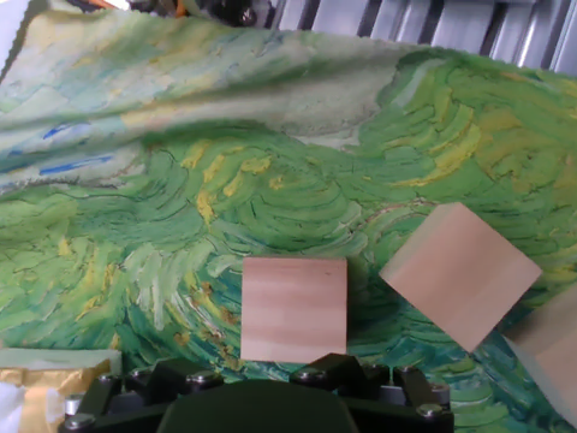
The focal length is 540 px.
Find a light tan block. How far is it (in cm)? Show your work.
Location: (458, 271)
Edges: (424, 315), (495, 231)
Span in the image = √((495 − 424)² + (315 − 231)²) = 110 px
Real span ≈ 6.0 cm
Distance = focal length × real span ÷ span in the image = 540 × 6.0 ÷ 110 = 29.5 cm
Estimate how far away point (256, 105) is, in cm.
35.4
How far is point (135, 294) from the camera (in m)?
0.38
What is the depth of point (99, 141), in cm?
37.0
